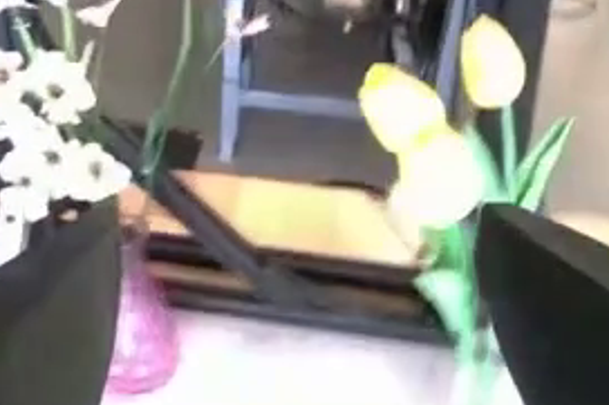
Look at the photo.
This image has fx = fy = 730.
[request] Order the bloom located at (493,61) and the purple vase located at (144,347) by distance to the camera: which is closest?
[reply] I'd say the bloom.
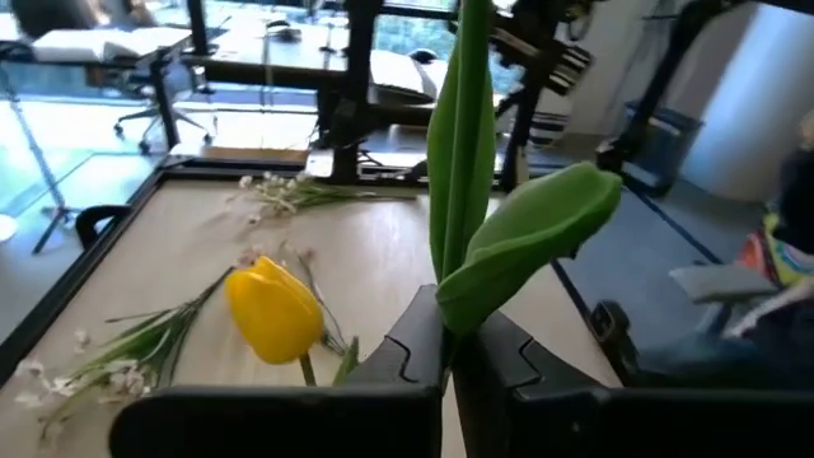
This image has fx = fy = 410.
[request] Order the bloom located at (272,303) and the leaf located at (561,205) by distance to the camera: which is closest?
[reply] I'd say the leaf.
